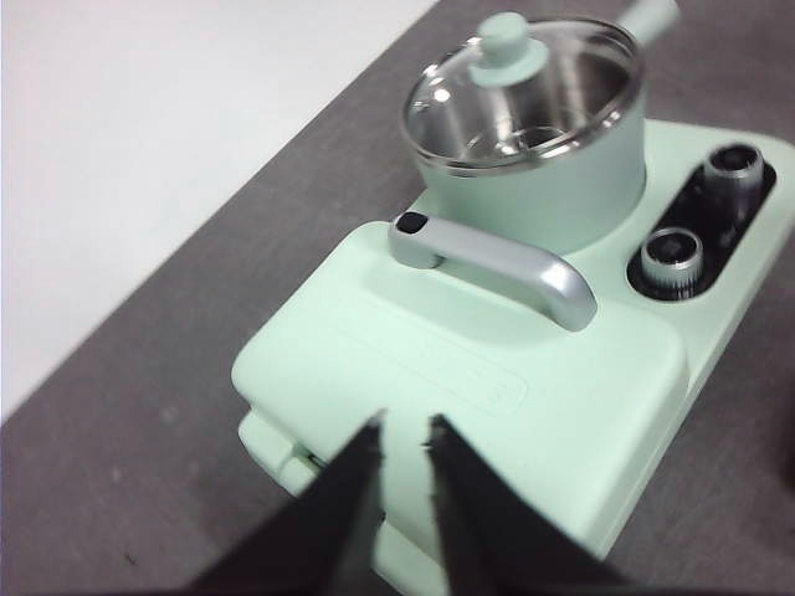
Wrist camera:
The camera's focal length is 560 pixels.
- Per the end effector's camera, does it need to go up or down to point at the steamer at pixel (548, 188)?
- Shift up, then it points at the steamer at pixel (548, 188).
- Distance from the jaw tips to the steamer at pixel (548, 188) along the approach axis?
- The steamer at pixel (548, 188) is 9.3 inches ahead.
- L/R offset to the steamer at pixel (548, 188) from the tips?
- Looks like 3.3 inches right.
